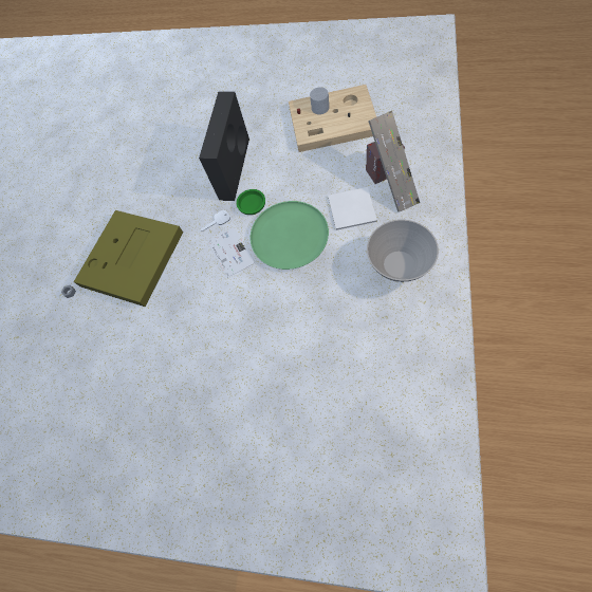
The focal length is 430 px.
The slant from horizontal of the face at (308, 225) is 0°.
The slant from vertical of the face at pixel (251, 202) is 90°.
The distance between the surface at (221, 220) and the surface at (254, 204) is 67 mm.
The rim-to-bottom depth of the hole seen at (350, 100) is 13 mm.
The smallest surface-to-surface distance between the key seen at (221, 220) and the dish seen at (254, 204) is 20 mm.
